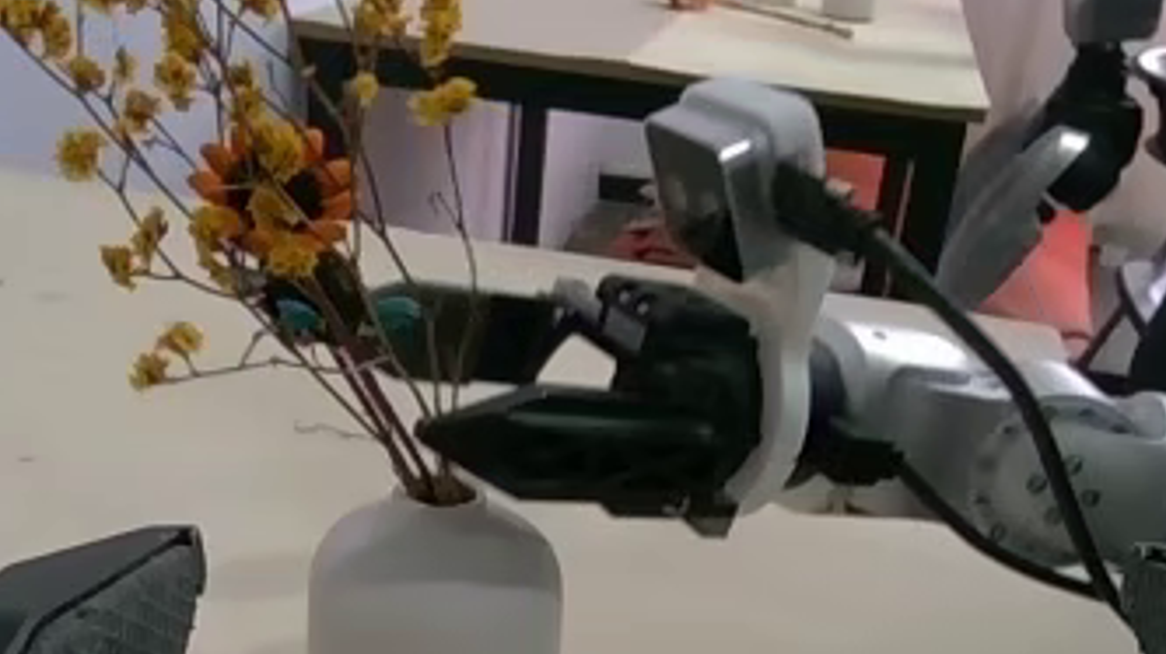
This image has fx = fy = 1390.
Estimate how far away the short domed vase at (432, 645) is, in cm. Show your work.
Real span ~ 7.0 cm
Edge pixels: (309, 645), (558, 645)
Apparent span = 558 - 309 = 249 px
Distance from the camera = focal length * real span / apparent span = 1390 * 7.0 / 249 = 39.1 cm
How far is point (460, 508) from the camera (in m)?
0.38
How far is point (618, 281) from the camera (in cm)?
40.7
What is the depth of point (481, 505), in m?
0.39
